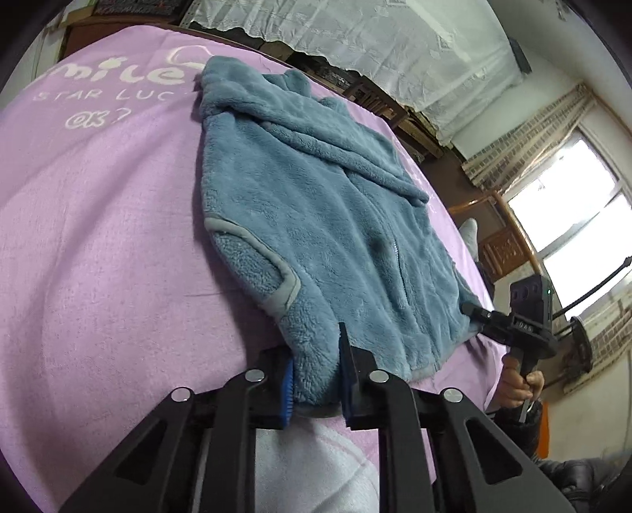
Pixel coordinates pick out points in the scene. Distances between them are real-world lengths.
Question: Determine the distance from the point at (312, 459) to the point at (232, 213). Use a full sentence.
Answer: The 3D distance between the point at (312, 459) and the point at (232, 213) comes to 13.3 centimetres.

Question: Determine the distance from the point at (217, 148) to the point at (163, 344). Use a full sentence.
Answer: The 3D distance between the point at (217, 148) and the point at (163, 344) comes to 13.2 centimetres.

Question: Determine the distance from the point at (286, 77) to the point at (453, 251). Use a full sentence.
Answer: The 3D distance between the point at (286, 77) and the point at (453, 251) comes to 44.8 centimetres.

